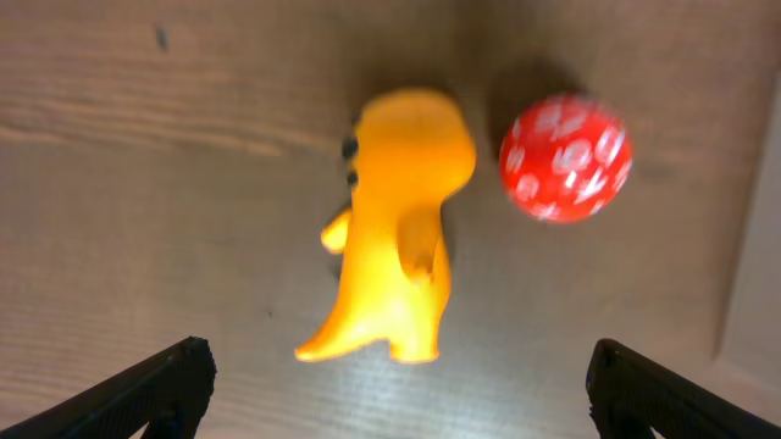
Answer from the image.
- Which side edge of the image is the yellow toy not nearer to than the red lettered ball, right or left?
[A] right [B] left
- [A] right
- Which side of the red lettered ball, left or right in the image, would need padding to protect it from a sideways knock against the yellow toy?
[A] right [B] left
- [B] left
